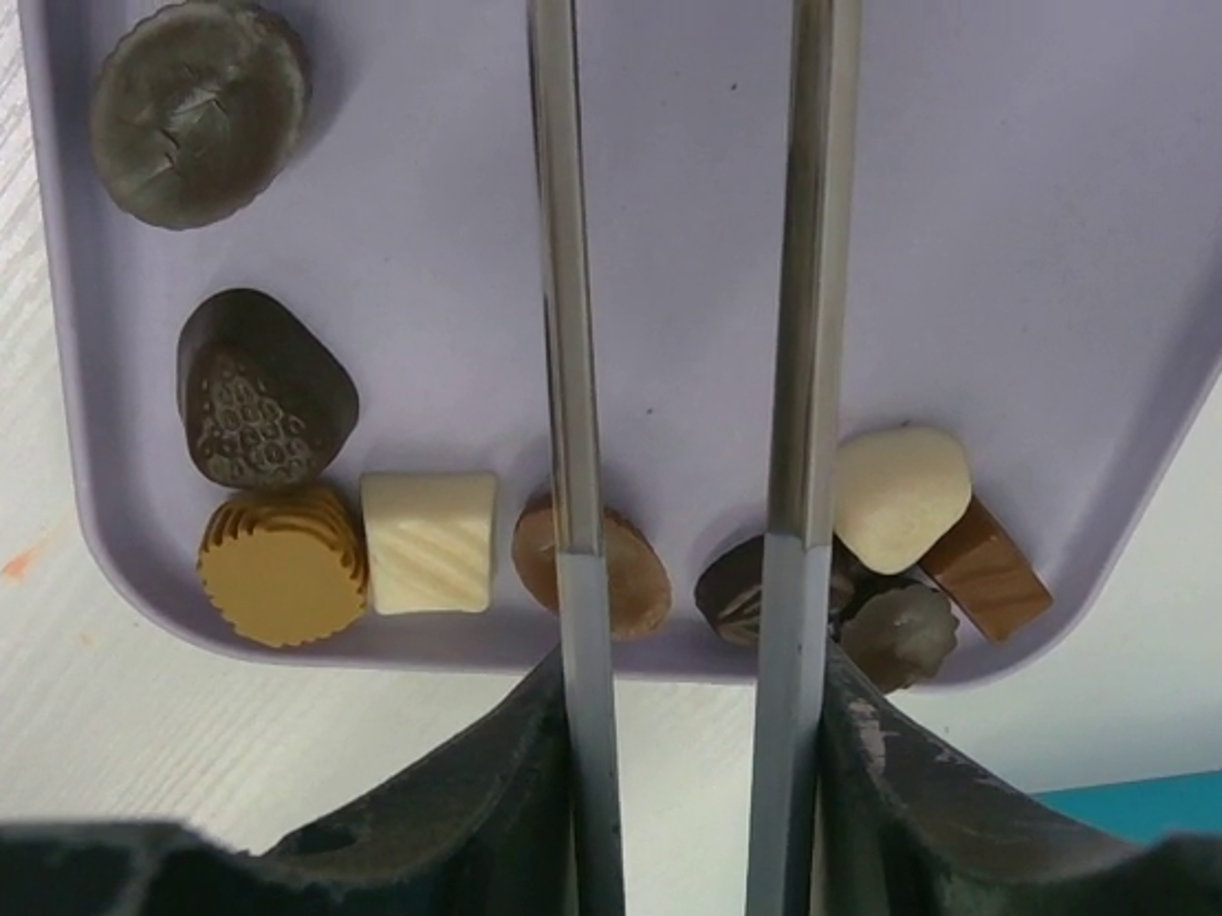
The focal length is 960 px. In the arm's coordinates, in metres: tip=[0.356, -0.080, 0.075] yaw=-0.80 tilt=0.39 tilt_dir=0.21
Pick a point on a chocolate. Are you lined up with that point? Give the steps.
Chocolate: pixel (263, 386)
Spot straight below the gripper: (634, 470)
Offset right in the picture ≈ -0.065 m
Offset up in the picture ≈ 0.031 m
Picture right, in the arm's axes = (cos(yaw), sin(yaw)) = (cos(-0.80), sin(-0.80)) = (0.697, -0.717)
Picture up, in the arm's axes = (-sin(yaw), cos(yaw)) = (0.717, 0.697)
Move = offset right × picture right + offset up × picture up = -0.065 × (0.697, -0.717) + 0.031 × (0.717, 0.697) = (-0.023, 0.068) m
Target = tip + move = (0.356, -0.080) + (-0.023, 0.068) = (0.333, -0.012) m
Distance to move = √((-0.023)² + 0.068²) = 0.072 m
Lined up (within 0.02 m)? 0.072 ≥ 0.02, so no
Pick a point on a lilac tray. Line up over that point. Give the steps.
Lilac tray: pixel (1104, 137)
Spot straight below the gripper: (634, 470)
Offset right in the picture ≈ 0.093 m
Offset up in the picture ≈ 0.063 m
Picture right, in the arm's axes = (cos(yaw), sin(yaw)) = (cos(-0.80), sin(-0.80)) = (0.697, -0.717)
Picture up, in the arm's axes = (-sin(yaw), cos(yaw)) = (0.717, 0.697)
Move = offset right × picture right + offset up × picture up = 0.093 × (0.697, -0.717) + 0.063 × (0.717, 0.697) = (0.110, -0.023) m
Target = tip + move = (0.356, -0.080) + (0.110, -0.023) = (0.466, -0.103) m
Distance to move = √(0.110² + (-0.023)²) = 0.112 m
Lined up already (within 0.02 m)? 0.112 ≥ 0.02, so no
